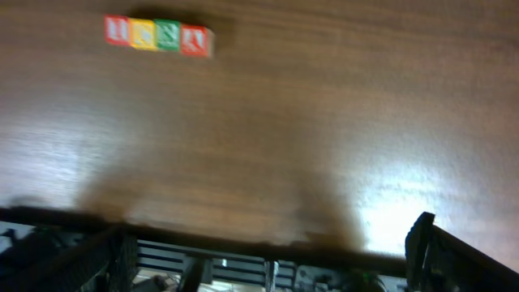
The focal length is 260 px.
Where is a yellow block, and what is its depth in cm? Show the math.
Pixel: (143, 27)
Edges: (142, 19), (144, 48)
Size in pixels = √((144 - 142)² + (48 - 19)²) = 29 px
Physical size ≈ 3.2 cm
Depth = focal length × physical size / size in pixels = 260 × 3.2 / 29 = 28.7 cm
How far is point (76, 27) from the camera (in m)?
0.345
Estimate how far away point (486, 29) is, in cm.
30.2
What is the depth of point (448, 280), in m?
0.071
